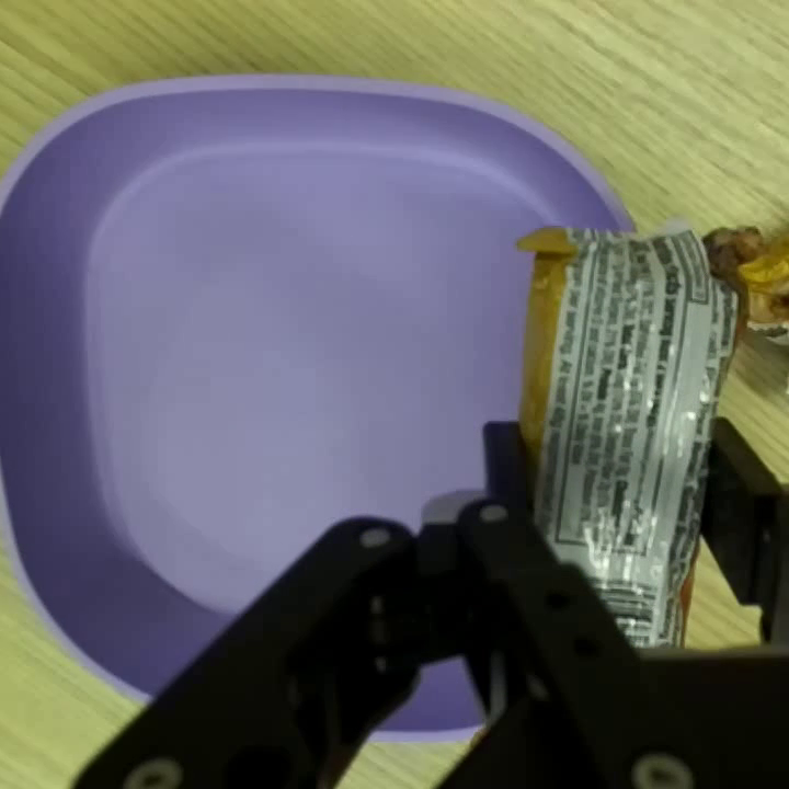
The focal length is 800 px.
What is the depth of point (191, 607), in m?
0.264
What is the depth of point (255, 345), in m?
0.244
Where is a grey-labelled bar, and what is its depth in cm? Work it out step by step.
Location: (630, 362)
Edges: (522, 438), (710, 437)
Span in pixels = √((710 - 522)² + (438 - 437)²) = 188 px
Real span ≈ 3.6 cm
Depth = focal length · real span / span in pixels = 800 · 3.6 / 188 = 15.3 cm
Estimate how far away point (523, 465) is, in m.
0.152
